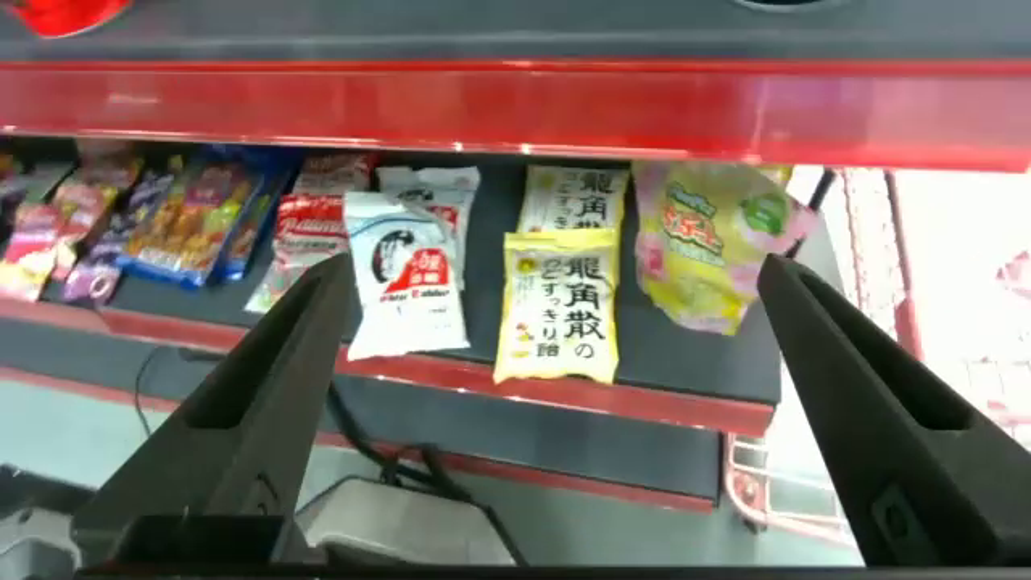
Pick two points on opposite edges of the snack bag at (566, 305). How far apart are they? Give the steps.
Actual size ≈ 12.5 cm
Edge pixels: (504, 304), (612, 306)
Size in pixels = √((612 − 504)² + (306 − 304)²) = 108 px
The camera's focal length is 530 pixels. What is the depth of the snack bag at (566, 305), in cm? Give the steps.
Depth = focal length × actual size ÷ size in pixels = 530 × 12.5 ÷ 108 = 61.3 cm
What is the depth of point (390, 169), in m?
0.747
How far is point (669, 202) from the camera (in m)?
0.519
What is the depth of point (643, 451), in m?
0.992
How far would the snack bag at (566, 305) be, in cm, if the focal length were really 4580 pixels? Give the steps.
Depth = focal length × actual size ÷ size in pixels = 4580 × 12.5 ÷ 108 = 530.1 cm
